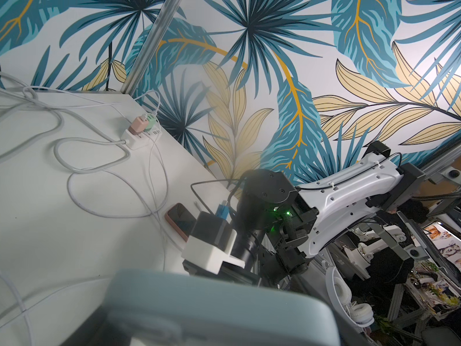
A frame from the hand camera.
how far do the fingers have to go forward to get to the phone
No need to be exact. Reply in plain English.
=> The approach depth from the fingertips to the phone is about 33 cm.
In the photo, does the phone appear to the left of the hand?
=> Yes.
